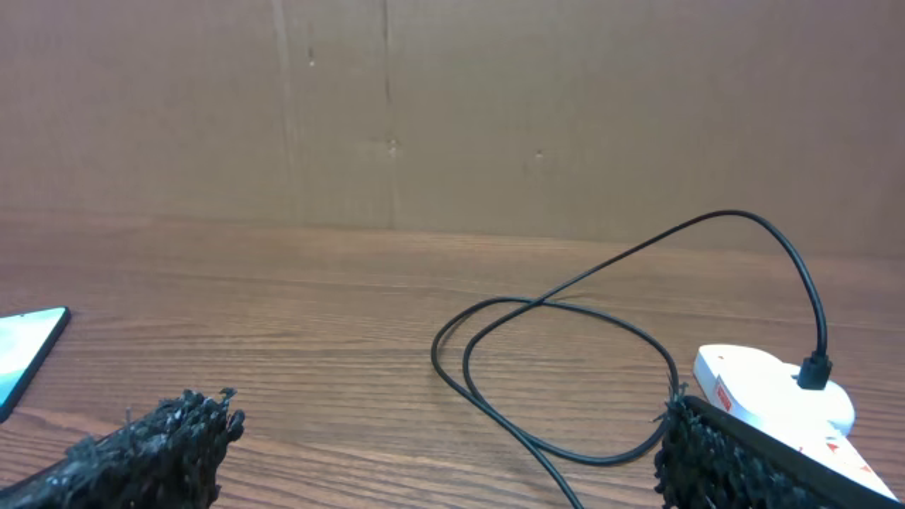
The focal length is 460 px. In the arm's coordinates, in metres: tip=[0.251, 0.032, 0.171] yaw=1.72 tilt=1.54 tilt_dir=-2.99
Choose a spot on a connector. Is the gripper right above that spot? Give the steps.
Connector: at (815, 366)
Spot straight below the gripper: below the image
Offset right in the image ~ 0.230 m
Offset up in the image ~ 0.156 m
Image right, in the arm's axes = (cos(yaw), sin(yaw)) = (cos(1.72), sin(1.72)) = (-0.149, 0.989)
Image up, in the arm's axes = (-sin(yaw), cos(yaw)) = (-0.989, -0.149)
Move = offset right * image right + offset up * image up = 0.230 * (-0.149, 0.989) + 0.156 * (-0.989, -0.149) = (-0.189, 0.204) m
Goal = tip + move = (0.251, 0.032) + (-0.189, 0.204) = (0.062, 0.236) m
Distance to move = sqrt((-0.189)**2 + 0.204**2) = 0.278 m
Lined up (within 0.02 m)? 0.278 >= 0.02, so no
